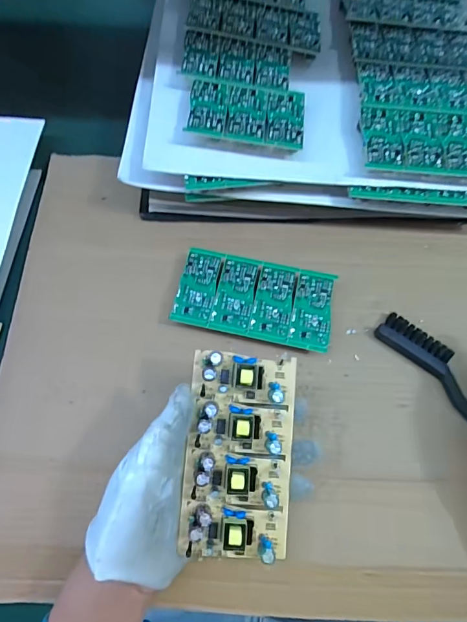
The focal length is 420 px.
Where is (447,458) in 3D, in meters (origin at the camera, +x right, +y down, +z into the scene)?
(0.166, 0.114, 0.326)

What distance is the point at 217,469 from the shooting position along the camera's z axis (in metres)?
0.289

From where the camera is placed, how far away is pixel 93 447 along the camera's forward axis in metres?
0.339

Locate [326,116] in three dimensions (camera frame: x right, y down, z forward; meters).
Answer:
(0.088, -0.184, 0.398)

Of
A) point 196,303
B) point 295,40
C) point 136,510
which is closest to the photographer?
point 136,510

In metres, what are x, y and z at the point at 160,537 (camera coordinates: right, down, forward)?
(-0.045, 0.140, 0.261)

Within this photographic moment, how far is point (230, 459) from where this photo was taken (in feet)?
0.951

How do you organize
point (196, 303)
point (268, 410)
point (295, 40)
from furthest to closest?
point (295, 40) > point (196, 303) > point (268, 410)

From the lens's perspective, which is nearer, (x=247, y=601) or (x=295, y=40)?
(x=247, y=601)

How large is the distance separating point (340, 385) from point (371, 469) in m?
0.069

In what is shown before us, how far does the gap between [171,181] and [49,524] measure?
295 millimetres

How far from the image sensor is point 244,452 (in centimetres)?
29.3

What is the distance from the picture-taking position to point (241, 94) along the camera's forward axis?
377 millimetres

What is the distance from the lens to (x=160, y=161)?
0.359 meters

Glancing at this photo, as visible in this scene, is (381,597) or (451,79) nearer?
(381,597)

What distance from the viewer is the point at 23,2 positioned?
0.681 meters

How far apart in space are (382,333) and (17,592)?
0.350 meters

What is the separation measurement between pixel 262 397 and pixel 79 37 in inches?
29.39

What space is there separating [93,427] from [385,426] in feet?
0.775

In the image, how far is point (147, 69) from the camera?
0.421 meters

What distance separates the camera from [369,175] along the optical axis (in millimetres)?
368

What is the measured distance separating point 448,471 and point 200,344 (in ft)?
0.718

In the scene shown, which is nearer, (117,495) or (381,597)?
(117,495)
